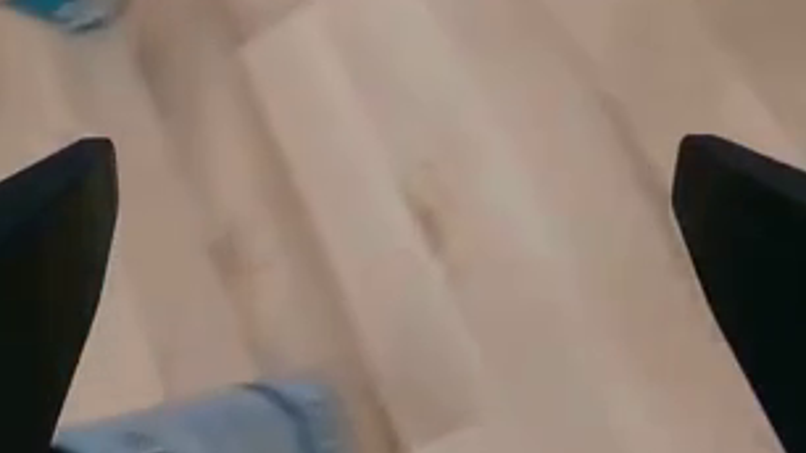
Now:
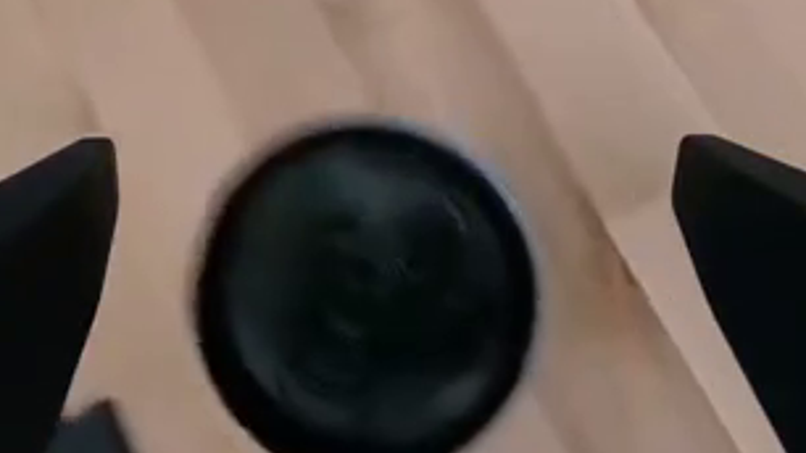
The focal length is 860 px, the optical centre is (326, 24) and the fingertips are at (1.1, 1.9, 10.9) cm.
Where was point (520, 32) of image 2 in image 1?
[353, 284]
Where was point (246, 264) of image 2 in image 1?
out of view
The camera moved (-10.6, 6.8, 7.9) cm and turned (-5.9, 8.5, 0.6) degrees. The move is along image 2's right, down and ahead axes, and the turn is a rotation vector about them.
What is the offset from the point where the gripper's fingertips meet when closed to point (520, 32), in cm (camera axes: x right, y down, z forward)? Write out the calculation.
Match in image 1: (353, 284)
Lens distortion: small
Without the rotation = (353, 284) rotated by (5.9, -8.5, -0.6) degrees = (228, 191)
Parallax in x = 228 − 520 = -292 px
Pixels from centre = 228 − 326 = -98 px
Depth = (focal length × move right − pixels from centre × move ahead) / parallax = (860 × (-10.6) − (-98) × 7.9) / (-292) = (-9116 − (-774.2)) / (-292) = -8341.8 / (-292) = 28.6 cm
Right of the camera = (x − centre x) × depth / focal length = (520 − 326) × 28.6 / 860 = 6.5 cm
Down from the camera = (y − centre y) × depth / focal length = (32 − 24) × 28.6 / 860 = 0.3 cm
From the fingertips = (right, down, depth) − fingertips = (6.5, 0.3, 28.6) − (1.1, 1.9, 10.9) = (5.4, -1.6, 17.7) cm
Between the fingers? no
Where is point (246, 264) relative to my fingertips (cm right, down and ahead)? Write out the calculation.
Match in image 1: out of view, so can't triangulate
Depth ≈ 13.9 cm
Right of the camera = (x − centre x) × depth / focal length = (246 − 326) × 13.9 / 860 = -1.3 cm
Down from the camera = (y − centre y) × depth / focal length = (264 − 24) × 13.9 / 860 = 3.9 cm
From the fingertips = (right, down, depth) − fingertips = (-1.3, 3.9, 13.9) − (1.1, 1.9, 10.9) = (-2.4, 2.0, 3.0) cm
Between the fingers? no
